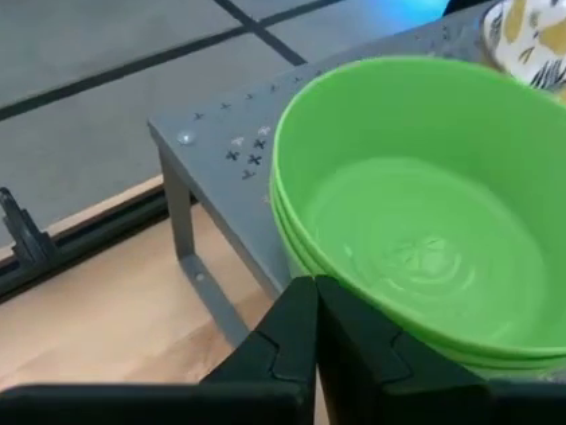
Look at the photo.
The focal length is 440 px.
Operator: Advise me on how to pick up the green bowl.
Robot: Grip it gently by the rim.
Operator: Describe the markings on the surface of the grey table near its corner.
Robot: It has small plus- or cross-shaped marks, most of them dark.
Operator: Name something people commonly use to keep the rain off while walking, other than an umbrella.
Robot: A raincoat
Operator: The surface at (296, 359) from the green bowl at pixel (475, 232), distance?
Robot: 13.1 cm
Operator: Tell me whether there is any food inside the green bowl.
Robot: No, the green bowl is empty.
Operator: what depth is the surface at (469, 4) at
Robot: 58.4 cm
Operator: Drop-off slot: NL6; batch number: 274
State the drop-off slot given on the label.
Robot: NL6
